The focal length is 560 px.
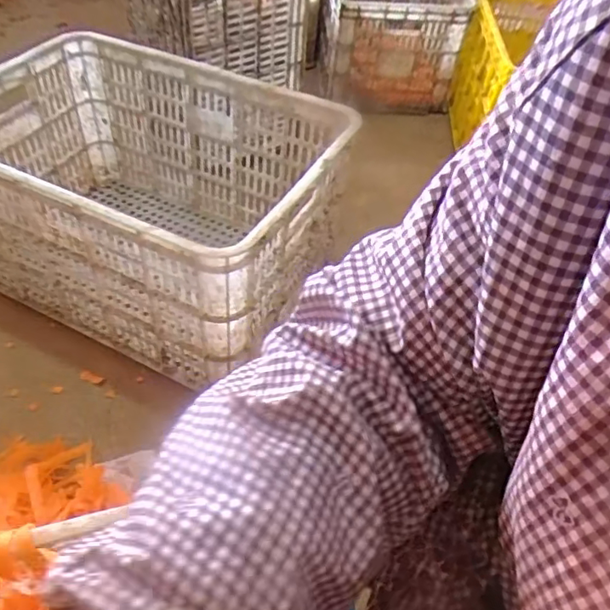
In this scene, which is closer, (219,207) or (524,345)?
(524,345)

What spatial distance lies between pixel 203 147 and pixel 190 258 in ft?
1.44

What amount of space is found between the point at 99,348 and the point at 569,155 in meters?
0.83

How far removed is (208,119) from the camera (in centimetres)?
97.4

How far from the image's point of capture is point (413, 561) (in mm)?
326

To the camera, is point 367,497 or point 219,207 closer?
point 367,497

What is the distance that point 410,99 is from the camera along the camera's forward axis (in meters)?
1.43

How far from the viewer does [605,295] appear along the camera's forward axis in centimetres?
18.4

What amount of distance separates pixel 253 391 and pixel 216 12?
84.6 cm

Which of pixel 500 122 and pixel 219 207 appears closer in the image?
pixel 500 122

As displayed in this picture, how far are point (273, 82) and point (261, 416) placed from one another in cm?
99.0

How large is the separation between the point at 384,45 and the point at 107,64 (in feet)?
2.16

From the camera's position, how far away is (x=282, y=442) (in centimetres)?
25.6

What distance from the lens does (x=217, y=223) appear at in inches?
43.82

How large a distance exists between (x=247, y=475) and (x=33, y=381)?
734 millimetres

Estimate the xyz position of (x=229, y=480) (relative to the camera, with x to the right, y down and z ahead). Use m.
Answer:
(-0.033, 0.075, 0.235)

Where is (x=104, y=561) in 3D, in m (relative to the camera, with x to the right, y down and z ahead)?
(-0.080, 0.102, 0.211)

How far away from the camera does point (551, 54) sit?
0.19 metres

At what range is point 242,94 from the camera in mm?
933

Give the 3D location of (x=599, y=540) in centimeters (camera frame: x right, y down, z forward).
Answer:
(10.2, 8.2, 19.9)

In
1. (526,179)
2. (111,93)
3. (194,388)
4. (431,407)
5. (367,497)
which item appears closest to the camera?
(526,179)

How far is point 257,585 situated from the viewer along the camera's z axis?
0.21 m

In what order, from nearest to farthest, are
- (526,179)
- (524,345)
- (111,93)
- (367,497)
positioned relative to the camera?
(526,179) < (524,345) < (367,497) < (111,93)
